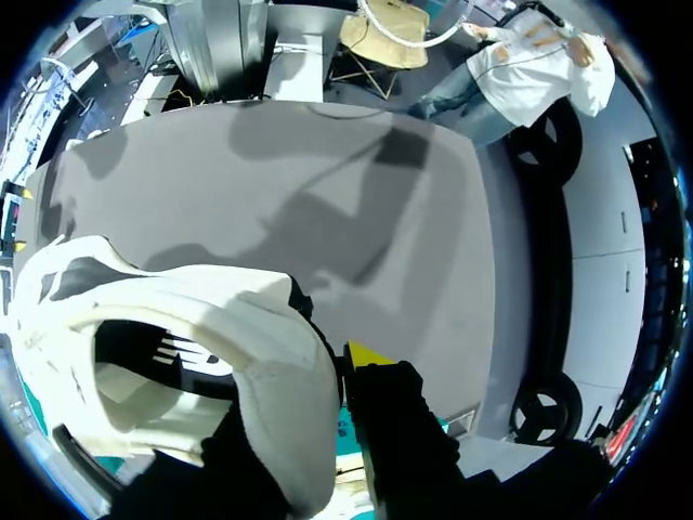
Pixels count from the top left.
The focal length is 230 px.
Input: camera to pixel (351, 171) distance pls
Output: Approx. 417 millimetres
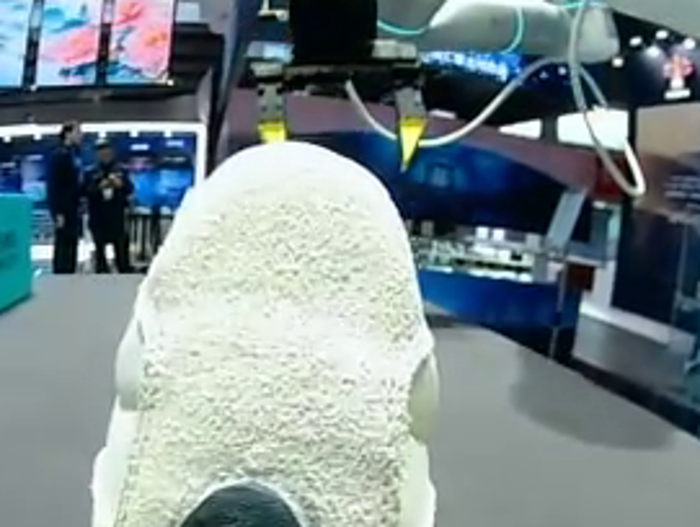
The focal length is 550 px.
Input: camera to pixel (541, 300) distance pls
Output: Approx. 2722 millimetres
